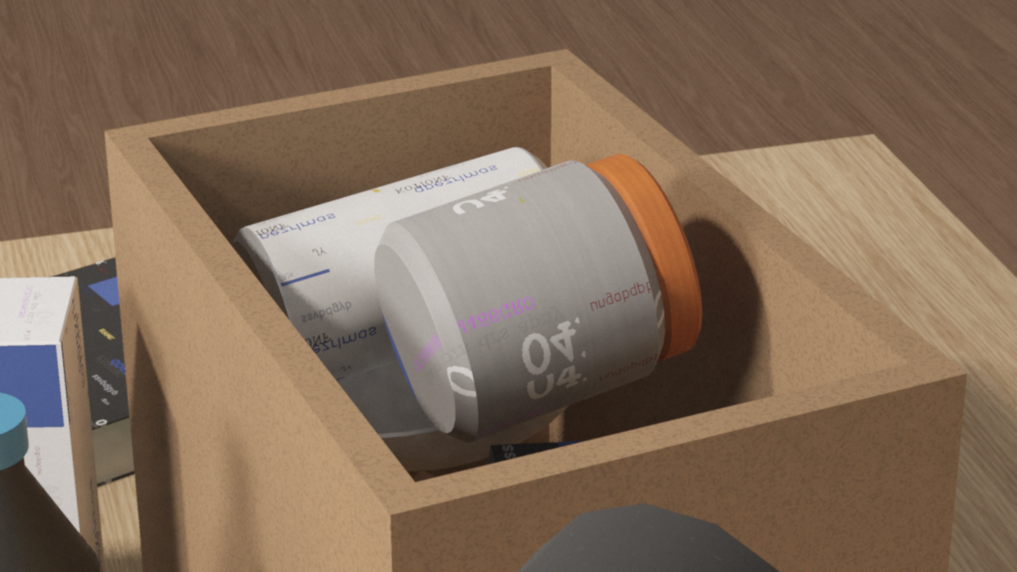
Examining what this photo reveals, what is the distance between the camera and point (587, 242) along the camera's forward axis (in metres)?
0.850

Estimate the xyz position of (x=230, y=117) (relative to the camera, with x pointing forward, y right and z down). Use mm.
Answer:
(976, -110, -66)

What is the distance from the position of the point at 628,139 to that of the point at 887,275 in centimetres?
39.9

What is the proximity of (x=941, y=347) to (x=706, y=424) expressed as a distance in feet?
1.695

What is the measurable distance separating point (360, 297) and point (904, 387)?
0.733 feet

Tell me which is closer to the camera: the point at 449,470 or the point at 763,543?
the point at 763,543

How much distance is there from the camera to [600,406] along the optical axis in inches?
41.15

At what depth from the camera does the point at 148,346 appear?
0.969m

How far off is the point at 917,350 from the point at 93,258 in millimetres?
651

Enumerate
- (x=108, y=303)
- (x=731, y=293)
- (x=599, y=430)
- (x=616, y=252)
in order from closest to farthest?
(x=616, y=252) < (x=731, y=293) < (x=599, y=430) < (x=108, y=303)

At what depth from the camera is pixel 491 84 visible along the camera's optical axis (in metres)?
1.014

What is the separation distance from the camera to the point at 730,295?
91.1cm

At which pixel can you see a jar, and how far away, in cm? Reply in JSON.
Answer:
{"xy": [537, 294], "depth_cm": 84.2}

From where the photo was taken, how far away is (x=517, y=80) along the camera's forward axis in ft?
3.340

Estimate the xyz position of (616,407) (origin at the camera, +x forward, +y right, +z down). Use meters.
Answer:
(1.030, 0.045, 0.051)

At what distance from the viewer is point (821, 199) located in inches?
55.60

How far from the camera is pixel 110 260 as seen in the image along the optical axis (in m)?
1.278
